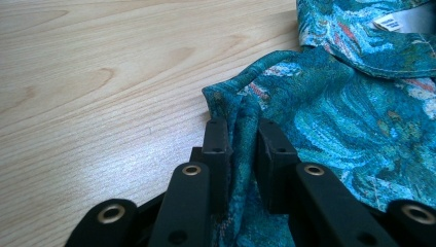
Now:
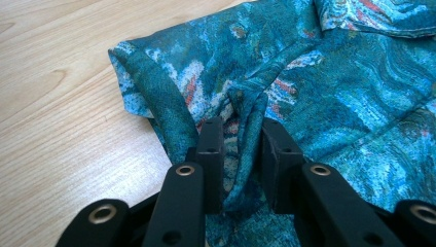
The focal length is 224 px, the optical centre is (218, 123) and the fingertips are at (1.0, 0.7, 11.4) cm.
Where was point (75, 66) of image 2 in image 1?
[124, 67]
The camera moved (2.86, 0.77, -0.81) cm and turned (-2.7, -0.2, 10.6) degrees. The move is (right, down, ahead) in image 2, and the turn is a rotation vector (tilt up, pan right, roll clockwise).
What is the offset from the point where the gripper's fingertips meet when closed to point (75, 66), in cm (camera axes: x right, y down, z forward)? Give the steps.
Match in image 1: (124, 67)
Lens distortion: small
Without the rotation = (124, 67) rotated by (2.7, 0.2, -10.6) degrees = (114, 74)
Shift in x = 114 − 75 = 39 px
Pixels from centre = 114 − 218 = -104 px
Depth = (focal length × move right − pixels from centre × move ahead) ÷ shift = (224 × 2.86 − (-104) × (-0.81)) ÷ 39 = (640.64 − 84.24) ÷ 39 = 556.4 ÷ 39 = 14.3 cm
Right of the camera = (x − centre x) × depth ÷ focal length = (75 − 218) × 14.3 ÷ 224 = -9.1 cm
Down from the camera = (y − centre y) × depth ÷ focal length = (66 − 123) × 14.3 ÷ 224 = -3.6 cm
From the fingertips = (right, down, depth) − fingertips = (-9.1, -3.6, 14.3) − (1.0, 0.7, 11.4) = (-10.1, -4.3, 2.9) cm
Between the fingers? no
